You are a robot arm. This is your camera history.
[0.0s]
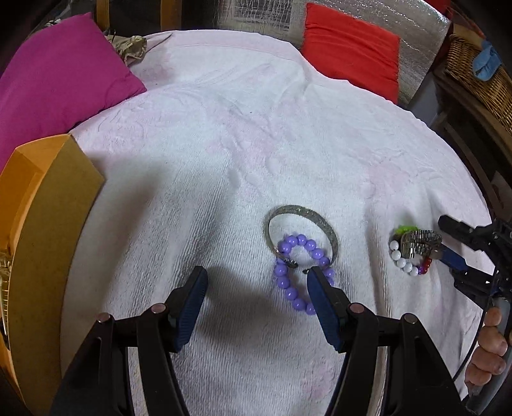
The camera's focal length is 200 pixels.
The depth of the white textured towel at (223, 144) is 7.2 inches.
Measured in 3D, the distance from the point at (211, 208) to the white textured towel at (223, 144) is 2.9 inches.
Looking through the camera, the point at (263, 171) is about 7.0 inches away.
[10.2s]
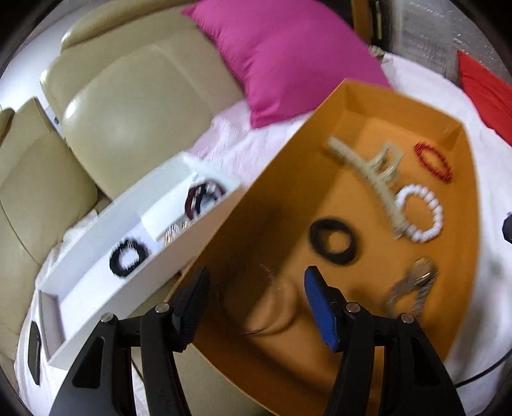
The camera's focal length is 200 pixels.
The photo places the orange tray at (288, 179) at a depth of 8.2 inches.
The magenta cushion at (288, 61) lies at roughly 9.4 inches from the camera.
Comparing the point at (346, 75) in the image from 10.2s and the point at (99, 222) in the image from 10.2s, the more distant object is the point at (346, 75) in the image from 10.2s.
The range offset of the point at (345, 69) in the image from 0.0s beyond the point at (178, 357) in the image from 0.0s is 14.4 inches.
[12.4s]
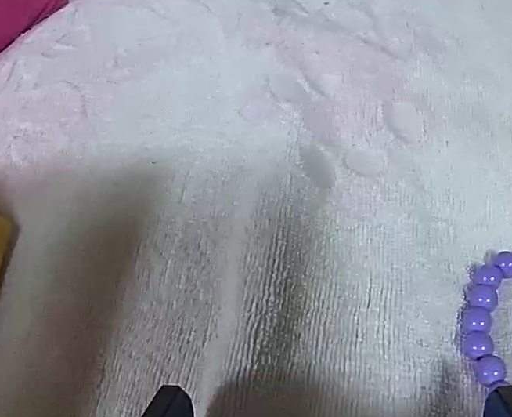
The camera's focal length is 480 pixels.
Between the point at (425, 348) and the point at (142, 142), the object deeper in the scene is the point at (142, 142).
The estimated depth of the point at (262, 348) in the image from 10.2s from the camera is 5.6 inches.
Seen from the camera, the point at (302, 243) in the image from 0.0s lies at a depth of 5.8 inches.
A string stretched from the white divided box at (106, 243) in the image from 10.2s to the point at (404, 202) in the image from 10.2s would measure 15.4 inches.
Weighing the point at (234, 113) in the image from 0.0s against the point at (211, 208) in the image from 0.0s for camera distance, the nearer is the point at (211, 208) in the image from 0.0s.
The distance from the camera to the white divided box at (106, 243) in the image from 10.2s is 8.9 inches.
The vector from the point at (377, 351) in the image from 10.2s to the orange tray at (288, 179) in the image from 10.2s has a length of 7.6 inches.
